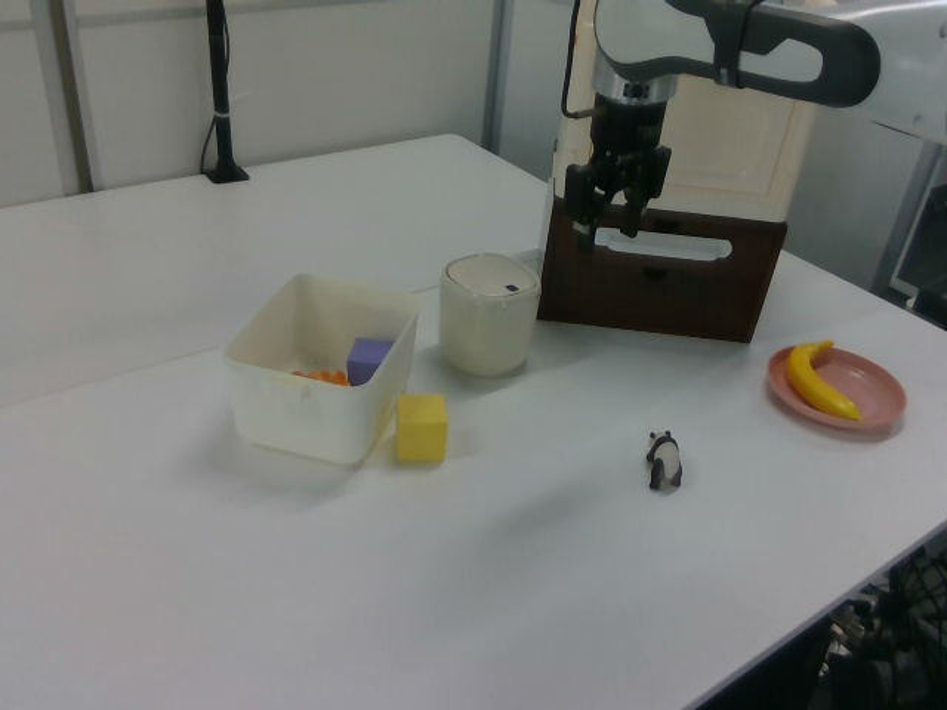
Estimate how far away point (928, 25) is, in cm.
62.2
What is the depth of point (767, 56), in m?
0.677
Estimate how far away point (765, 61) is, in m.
0.679
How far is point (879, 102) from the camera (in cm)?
65.2
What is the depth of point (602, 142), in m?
0.940
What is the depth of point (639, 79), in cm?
77.7
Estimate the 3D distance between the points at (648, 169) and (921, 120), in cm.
39.8
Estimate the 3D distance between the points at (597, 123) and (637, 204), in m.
0.126
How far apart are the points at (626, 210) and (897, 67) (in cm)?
42.7
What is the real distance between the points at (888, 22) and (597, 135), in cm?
35.1
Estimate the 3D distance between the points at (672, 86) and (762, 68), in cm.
22.8
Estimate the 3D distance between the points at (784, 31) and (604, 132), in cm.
28.7
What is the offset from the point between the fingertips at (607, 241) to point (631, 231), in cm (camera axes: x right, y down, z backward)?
2.9, -1.3, -1.1
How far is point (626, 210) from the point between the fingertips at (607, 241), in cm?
4.4
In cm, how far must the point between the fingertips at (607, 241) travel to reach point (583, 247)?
4.7
